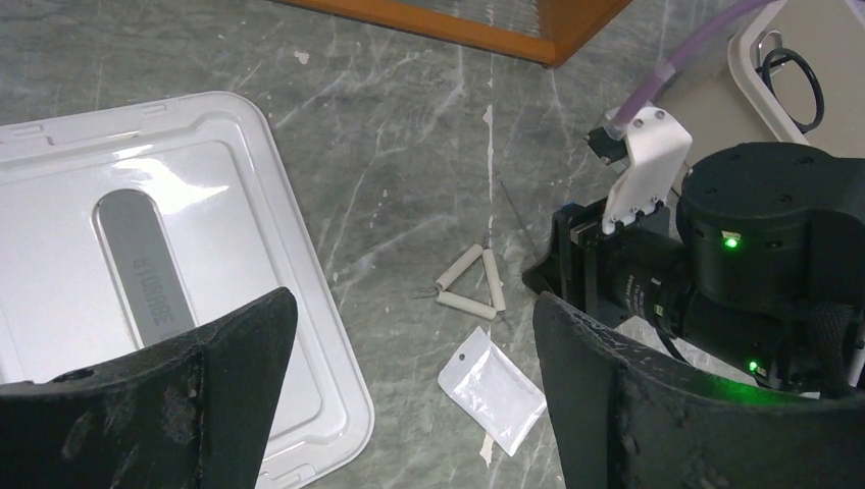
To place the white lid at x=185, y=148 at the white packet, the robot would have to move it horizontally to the right in the image.
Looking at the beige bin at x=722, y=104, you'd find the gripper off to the left in this shot.
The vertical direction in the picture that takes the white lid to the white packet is down.
